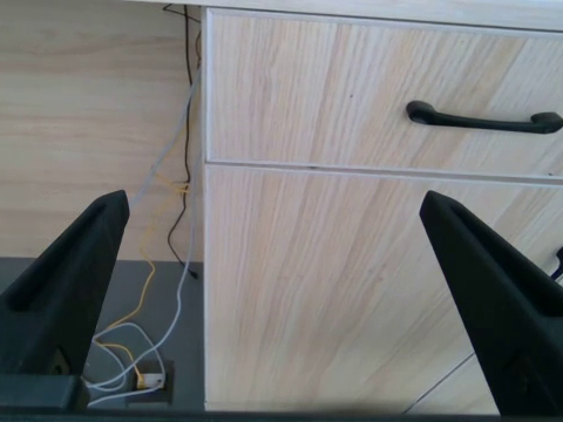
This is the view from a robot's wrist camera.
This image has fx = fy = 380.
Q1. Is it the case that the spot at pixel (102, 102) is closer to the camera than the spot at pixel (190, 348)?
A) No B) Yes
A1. B

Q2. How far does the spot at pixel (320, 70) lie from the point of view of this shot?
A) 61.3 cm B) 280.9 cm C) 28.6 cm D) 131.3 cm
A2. C

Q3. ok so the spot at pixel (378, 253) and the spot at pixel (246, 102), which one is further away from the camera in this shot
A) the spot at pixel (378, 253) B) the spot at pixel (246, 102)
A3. A

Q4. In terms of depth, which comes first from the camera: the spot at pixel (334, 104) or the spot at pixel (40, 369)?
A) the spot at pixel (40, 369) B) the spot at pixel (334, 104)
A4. A

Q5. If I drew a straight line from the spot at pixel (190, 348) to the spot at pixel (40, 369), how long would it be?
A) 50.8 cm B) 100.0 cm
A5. B

